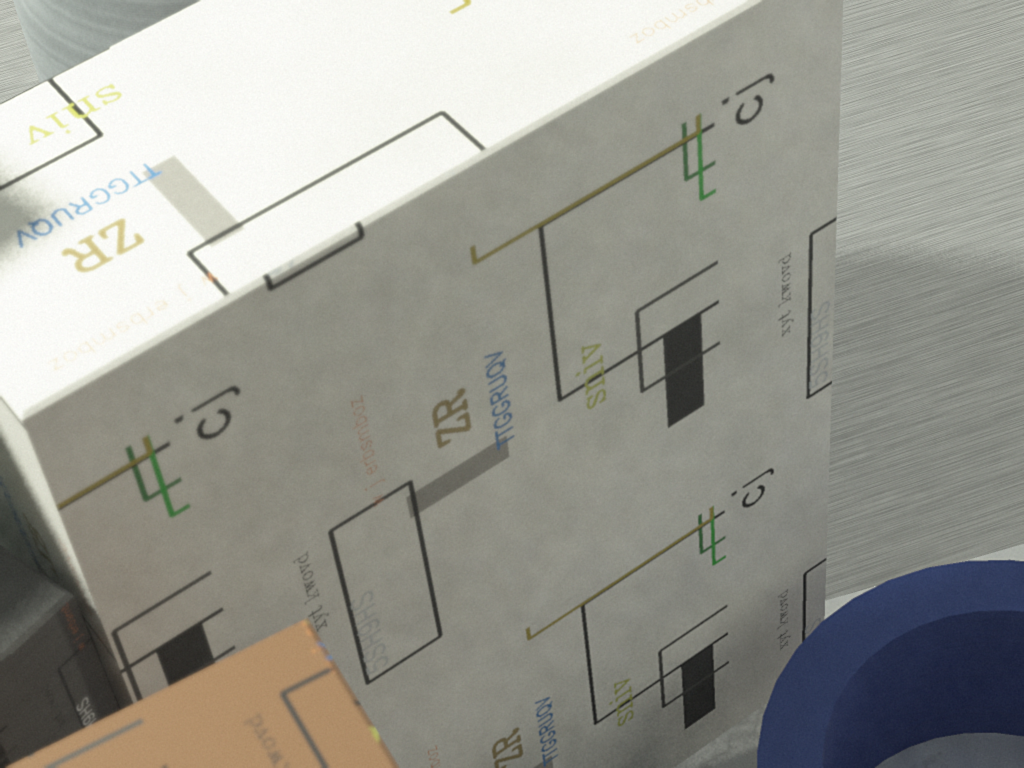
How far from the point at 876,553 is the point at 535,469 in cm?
16.7

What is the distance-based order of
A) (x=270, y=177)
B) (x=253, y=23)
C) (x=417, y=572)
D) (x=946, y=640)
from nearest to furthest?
1. (x=270, y=177)
2. (x=253, y=23)
3. (x=417, y=572)
4. (x=946, y=640)

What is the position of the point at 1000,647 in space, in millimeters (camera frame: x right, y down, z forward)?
(104, 56, 481)

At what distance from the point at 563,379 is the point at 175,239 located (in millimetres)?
83

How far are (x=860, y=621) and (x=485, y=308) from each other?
0.480ft

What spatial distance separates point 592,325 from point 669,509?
0.213 feet

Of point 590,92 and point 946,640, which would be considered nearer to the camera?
point 590,92

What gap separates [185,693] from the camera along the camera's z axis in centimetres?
29.6

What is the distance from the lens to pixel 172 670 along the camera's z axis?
1.219 ft

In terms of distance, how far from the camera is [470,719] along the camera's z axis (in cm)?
44.0

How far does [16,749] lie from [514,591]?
4.11 inches

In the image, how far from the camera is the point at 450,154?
342 millimetres

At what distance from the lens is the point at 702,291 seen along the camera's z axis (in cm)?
40.0

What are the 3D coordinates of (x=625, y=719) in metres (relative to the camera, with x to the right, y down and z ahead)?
(0.024, 0.071, 0.479)

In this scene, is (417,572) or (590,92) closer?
(590,92)

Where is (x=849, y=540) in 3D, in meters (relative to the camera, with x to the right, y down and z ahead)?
(0.082, 0.038, 0.547)

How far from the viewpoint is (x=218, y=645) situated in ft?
1.23

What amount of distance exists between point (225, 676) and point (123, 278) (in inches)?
2.61

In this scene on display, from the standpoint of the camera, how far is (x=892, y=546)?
1.786 ft

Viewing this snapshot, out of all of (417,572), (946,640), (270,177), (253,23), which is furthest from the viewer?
(946,640)

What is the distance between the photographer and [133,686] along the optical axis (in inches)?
14.48

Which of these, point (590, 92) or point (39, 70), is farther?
point (39, 70)

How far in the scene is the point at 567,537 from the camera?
421 millimetres
